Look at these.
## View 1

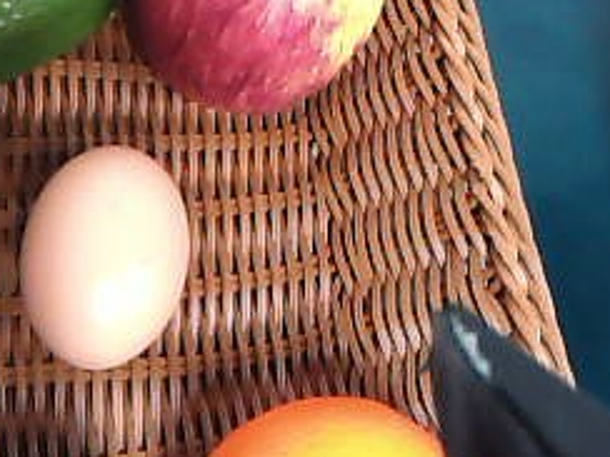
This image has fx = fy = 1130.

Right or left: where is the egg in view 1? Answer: left
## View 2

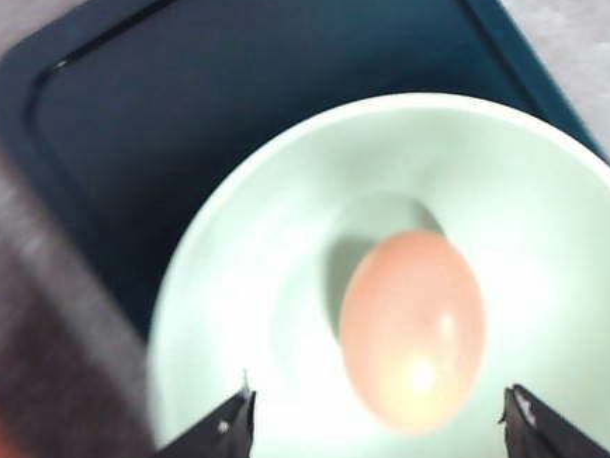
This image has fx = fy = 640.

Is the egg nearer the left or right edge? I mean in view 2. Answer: right
